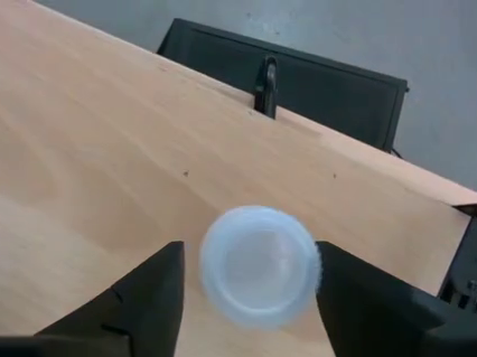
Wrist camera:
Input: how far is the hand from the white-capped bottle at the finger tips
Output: 1.5 centimeters
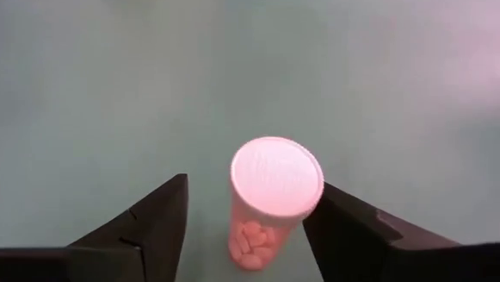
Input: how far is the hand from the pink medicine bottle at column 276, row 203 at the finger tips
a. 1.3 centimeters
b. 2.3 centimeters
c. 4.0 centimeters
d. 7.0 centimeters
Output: c.
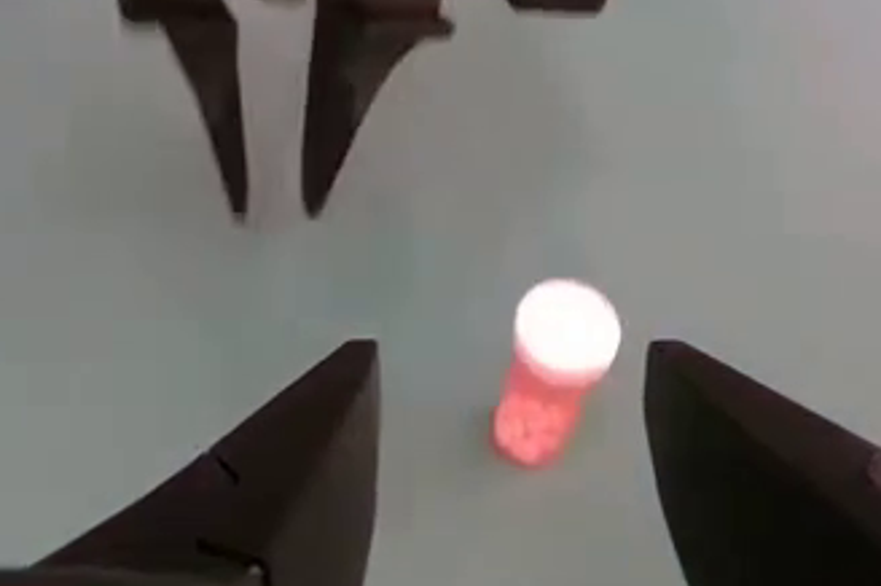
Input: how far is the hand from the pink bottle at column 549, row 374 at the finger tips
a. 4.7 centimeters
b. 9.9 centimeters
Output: b.
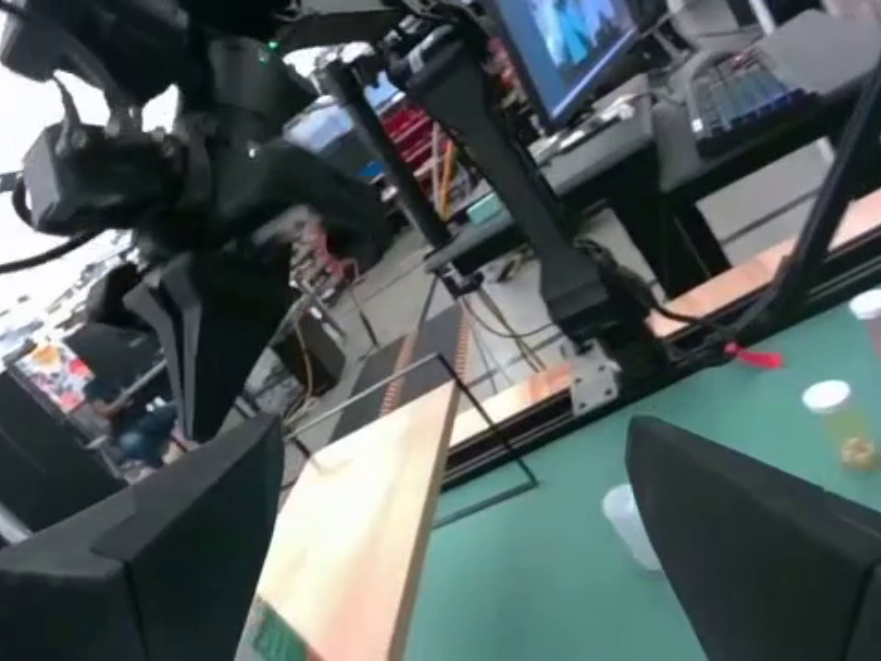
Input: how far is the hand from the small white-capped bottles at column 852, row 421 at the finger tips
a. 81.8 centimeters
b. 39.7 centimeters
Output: b.
